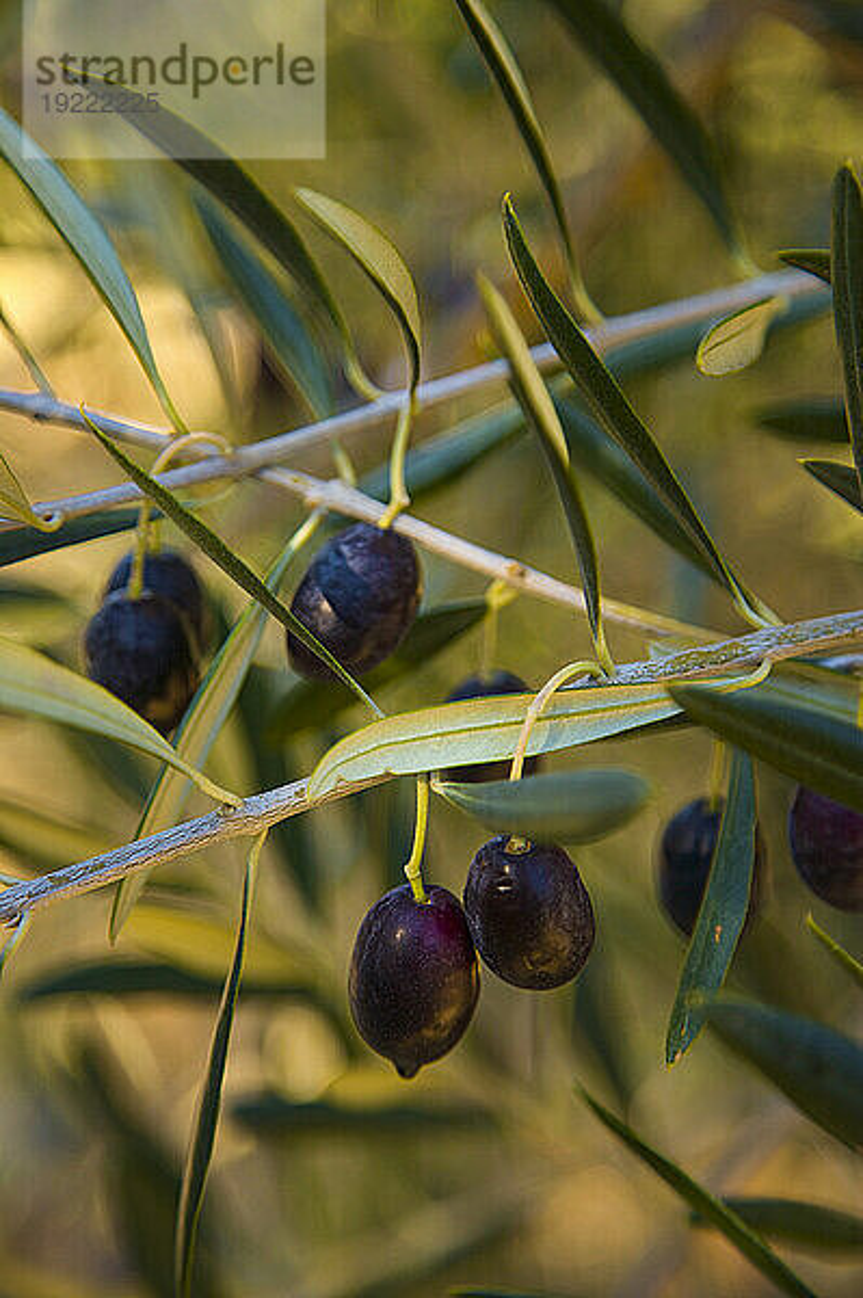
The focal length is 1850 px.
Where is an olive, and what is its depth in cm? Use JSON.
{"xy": [414, 976], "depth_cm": 21.2}
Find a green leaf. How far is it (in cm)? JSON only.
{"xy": [204, 727], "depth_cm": 23.1}
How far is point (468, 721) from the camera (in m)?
0.20
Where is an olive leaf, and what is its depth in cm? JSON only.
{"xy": [613, 401], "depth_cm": 21.0}
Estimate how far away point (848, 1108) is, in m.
0.19
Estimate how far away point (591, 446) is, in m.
0.27
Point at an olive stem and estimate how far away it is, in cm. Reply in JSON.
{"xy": [418, 842], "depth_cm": 21.4}
